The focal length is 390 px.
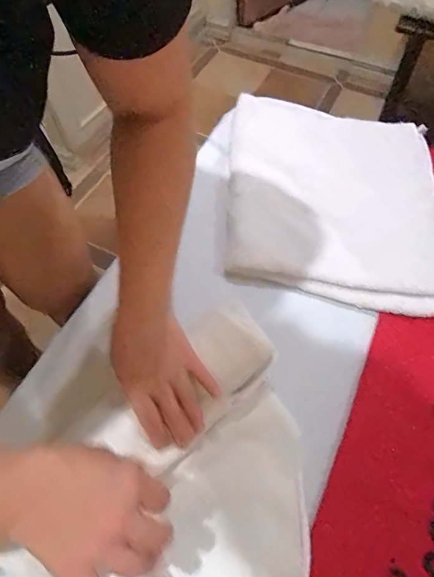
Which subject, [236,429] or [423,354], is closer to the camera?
[236,429]

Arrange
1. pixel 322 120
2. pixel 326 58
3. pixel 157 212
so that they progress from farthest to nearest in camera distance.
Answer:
1. pixel 326 58
2. pixel 322 120
3. pixel 157 212

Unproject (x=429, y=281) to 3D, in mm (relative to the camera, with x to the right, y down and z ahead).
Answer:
(308, -11, 556)

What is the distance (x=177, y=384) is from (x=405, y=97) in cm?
143.9

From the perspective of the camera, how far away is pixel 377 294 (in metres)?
0.55

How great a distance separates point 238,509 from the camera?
1.457 feet

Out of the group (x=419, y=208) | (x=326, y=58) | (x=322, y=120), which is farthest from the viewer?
(x=326, y=58)

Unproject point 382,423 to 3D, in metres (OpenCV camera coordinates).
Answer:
(0.211, 0.170, 0.512)

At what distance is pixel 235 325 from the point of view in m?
0.46

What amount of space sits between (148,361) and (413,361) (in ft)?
1.18

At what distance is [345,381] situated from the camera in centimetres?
53.4

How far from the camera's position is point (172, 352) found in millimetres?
415

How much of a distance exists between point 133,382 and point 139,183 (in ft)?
0.65

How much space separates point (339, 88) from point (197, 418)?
65.77 inches

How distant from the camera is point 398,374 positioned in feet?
1.75

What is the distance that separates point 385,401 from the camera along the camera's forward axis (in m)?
0.52

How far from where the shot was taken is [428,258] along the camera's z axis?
57.4 centimetres

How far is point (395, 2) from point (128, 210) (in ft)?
3.28

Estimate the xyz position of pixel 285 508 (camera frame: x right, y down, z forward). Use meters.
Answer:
(0.076, 0.236, 0.451)

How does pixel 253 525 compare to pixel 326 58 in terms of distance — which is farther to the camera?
pixel 326 58

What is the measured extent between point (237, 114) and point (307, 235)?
0.902 ft

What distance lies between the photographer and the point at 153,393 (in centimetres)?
41.5

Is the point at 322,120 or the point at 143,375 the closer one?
the point at 143,375
